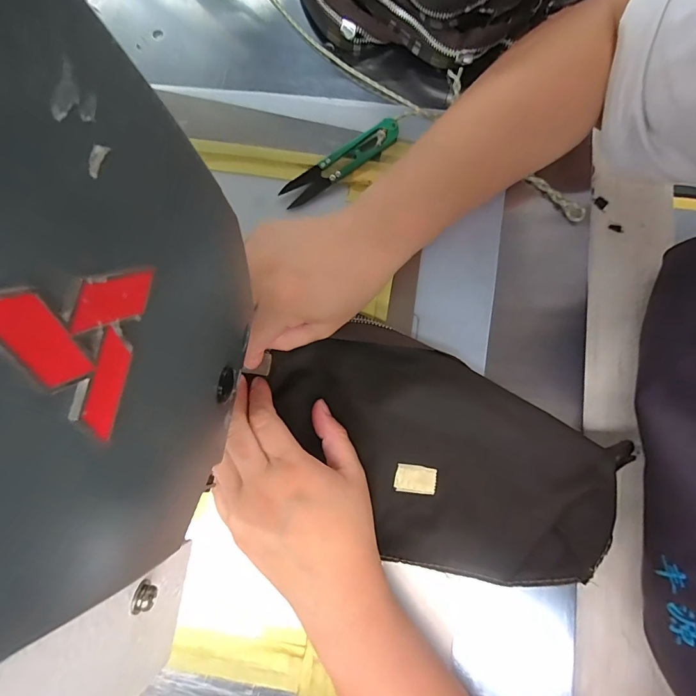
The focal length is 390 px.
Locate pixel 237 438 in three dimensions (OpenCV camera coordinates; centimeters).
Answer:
(-6.6, 5.3, 23.3)

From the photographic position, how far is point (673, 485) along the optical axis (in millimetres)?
210

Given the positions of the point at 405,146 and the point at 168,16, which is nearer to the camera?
the point at 405,146

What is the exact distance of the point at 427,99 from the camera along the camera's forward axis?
360mm

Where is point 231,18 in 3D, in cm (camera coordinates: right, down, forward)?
(-10.1, -28.5, 34.1)

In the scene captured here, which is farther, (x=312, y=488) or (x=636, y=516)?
(x=636, y=516)

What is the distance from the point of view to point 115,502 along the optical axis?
0.352 ft

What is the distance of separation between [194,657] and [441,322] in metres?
0.27

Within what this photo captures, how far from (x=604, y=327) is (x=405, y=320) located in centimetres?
14.6

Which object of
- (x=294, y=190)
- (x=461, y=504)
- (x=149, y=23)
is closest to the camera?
(x=461, y=504)

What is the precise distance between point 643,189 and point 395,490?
30.1 cm

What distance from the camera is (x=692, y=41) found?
208 mm

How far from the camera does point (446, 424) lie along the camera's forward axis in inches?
9.83

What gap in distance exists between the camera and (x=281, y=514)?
217 mm

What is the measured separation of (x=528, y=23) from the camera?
305 millimetres

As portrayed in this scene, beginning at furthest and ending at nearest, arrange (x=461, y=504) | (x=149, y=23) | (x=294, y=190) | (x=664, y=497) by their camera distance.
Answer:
1. (x=149, y=23)
2. (x=294, y=190)
3. (x=461, y=504)
4. (x=664, y=497)

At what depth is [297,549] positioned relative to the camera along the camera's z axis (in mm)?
217

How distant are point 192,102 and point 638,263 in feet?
1.25

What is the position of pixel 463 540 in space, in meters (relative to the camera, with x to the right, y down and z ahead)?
(0.074, 0.124, 0.254)

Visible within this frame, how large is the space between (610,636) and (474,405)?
0.565ft

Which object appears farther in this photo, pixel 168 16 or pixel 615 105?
pixel 168 16

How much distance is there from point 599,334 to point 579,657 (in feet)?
0.70

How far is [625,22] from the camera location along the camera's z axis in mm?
234
